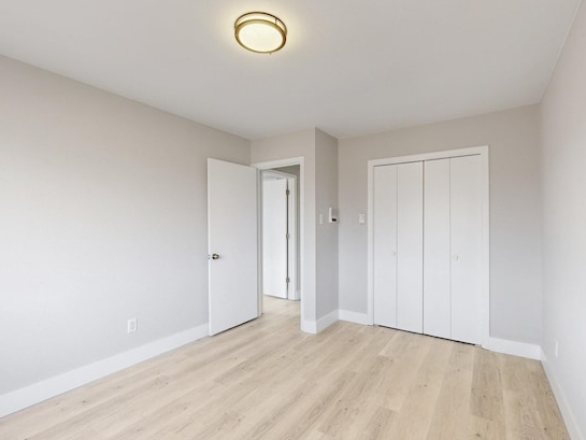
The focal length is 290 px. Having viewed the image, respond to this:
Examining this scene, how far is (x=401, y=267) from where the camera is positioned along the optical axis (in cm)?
340

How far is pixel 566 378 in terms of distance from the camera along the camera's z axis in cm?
174

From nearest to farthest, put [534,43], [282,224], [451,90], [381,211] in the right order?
1. [534,43]
2. [451,90]
3. [381,211]
4. [282,224]

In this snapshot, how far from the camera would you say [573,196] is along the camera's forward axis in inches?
62.2

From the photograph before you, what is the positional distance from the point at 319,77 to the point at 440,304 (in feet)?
8.70

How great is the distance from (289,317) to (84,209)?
264 centimetres

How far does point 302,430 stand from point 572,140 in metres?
2.34

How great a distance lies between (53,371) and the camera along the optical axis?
2.24 m

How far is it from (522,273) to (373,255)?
4.90ft

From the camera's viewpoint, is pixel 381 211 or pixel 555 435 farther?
pixel 381 211

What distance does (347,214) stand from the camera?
3.77 meters

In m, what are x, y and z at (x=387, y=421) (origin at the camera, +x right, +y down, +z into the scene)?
(0.62, 1.30, 1.84)

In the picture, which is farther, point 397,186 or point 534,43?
point 397,186

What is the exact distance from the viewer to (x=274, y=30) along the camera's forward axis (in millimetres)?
1645

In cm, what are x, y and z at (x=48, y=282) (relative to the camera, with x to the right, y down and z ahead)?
(-179, 46, 223)

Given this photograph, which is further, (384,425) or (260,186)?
(260,186)

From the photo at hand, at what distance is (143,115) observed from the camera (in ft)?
9.28

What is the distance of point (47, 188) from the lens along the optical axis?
7.32 feet

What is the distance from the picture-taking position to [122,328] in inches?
104

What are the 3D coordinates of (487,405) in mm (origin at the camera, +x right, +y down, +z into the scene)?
(1359, 1290, 1953)

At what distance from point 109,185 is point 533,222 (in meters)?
3.83

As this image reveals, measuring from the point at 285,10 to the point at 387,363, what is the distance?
2.80m

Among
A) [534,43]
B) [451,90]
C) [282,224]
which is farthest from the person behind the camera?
[282,224]
